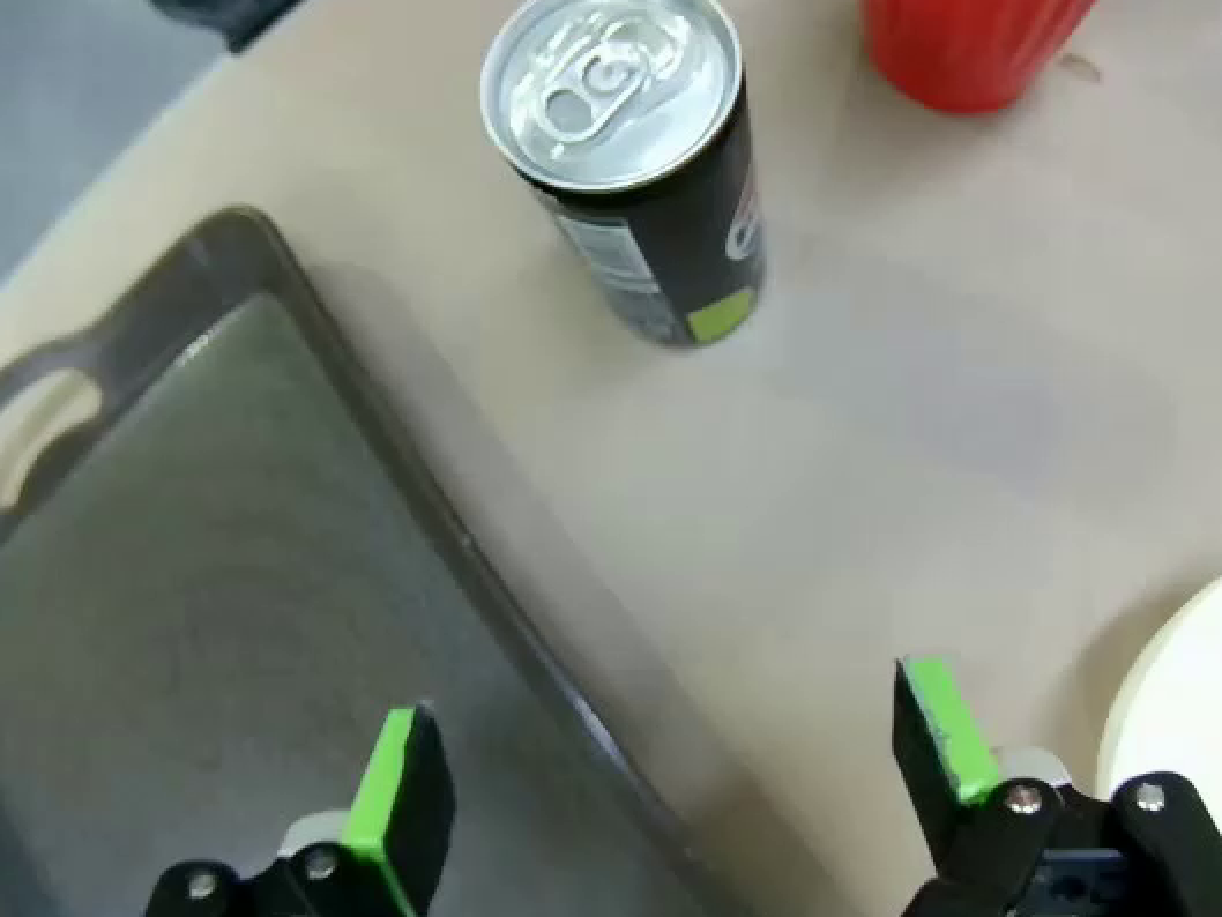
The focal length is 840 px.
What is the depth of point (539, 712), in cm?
22.4
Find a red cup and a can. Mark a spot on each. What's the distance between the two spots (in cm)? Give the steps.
Red cup: pixel (969, 3), depth ~ 18.5 cm
Can: pixel (615, 77), depth ~ 15.0 cm
Offset in the image plane ~ 9.9 cm
Depth offset = 18.5 - 15.0 = 3.5 cm
Distance = sqrt(offset in the image plane**2 + depth offset**2) = sqrt(9.9**2 + 3.5**2) = 10.5 cm
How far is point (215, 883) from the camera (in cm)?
8.1
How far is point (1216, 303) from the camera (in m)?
0.221
